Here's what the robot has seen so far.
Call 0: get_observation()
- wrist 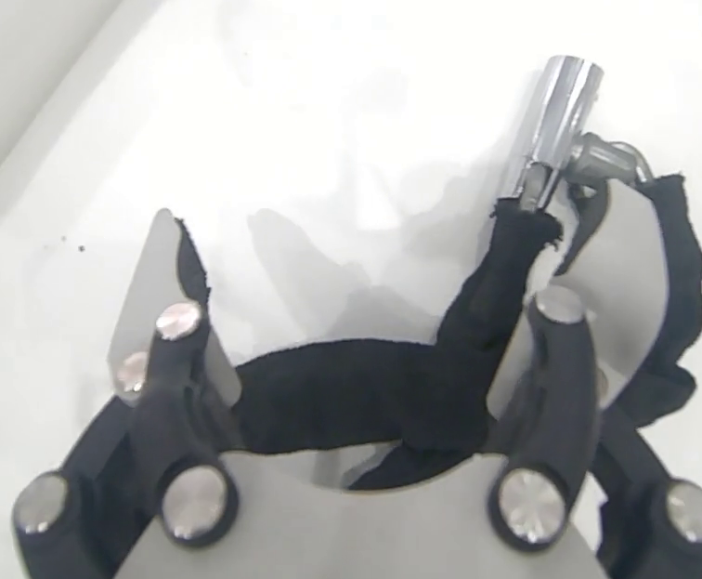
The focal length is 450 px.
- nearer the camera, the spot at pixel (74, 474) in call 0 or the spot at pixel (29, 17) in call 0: spot at pixel (74, 474) in call 0
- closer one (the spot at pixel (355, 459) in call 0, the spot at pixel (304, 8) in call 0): spot at pixel (304, 8) in call 0
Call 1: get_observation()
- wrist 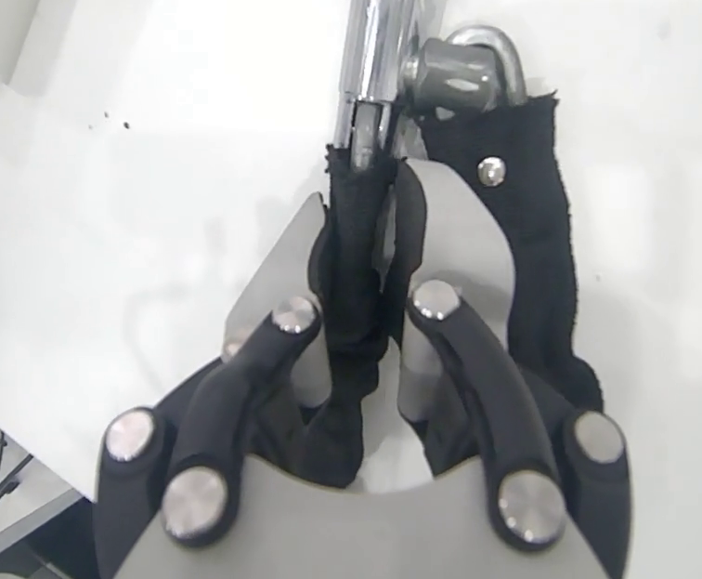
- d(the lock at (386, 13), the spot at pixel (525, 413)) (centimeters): 8.1
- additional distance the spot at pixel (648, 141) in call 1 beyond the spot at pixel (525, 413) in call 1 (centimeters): 3.0
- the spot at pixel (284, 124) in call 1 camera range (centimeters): 12.4
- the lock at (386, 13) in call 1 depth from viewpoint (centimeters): 8.7
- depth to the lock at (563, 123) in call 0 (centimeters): 12.8
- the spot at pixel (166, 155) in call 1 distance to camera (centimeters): 13.9
